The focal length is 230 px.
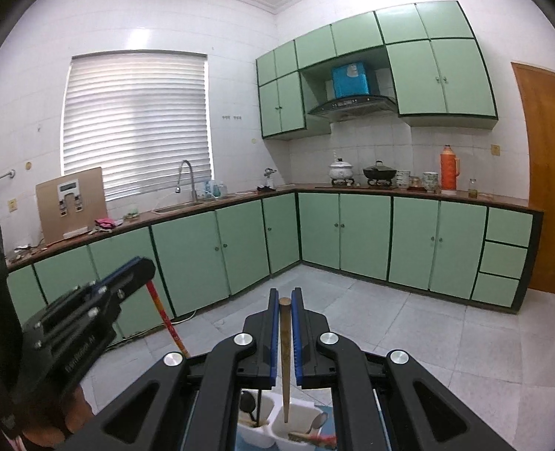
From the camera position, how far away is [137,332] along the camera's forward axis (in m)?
1.206

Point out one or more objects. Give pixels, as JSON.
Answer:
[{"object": "brown wooden chopstick", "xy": [284, 357]}]

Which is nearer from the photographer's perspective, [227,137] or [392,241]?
[392,241]

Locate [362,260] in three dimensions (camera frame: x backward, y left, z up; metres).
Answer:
(-1.786, -0.707, -0.287)

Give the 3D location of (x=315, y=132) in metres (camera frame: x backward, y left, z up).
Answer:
(-2.250, -0.392, 0.985)

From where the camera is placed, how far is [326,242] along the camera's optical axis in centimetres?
203.1

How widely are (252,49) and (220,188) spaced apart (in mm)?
1803

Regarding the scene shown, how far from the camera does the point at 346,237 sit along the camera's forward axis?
1860 millimetres

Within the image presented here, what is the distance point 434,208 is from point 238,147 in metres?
1.896

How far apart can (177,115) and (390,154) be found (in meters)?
2.000

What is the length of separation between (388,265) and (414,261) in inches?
8.76

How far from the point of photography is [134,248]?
1.193m

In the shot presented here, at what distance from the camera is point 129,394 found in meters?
0.043

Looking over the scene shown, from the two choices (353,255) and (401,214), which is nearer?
(401,214)

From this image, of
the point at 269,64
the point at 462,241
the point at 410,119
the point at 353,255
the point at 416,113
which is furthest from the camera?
the point at 269,64

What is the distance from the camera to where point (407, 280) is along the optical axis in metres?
1.518

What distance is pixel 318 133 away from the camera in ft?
7.555

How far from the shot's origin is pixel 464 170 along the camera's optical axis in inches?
55.52
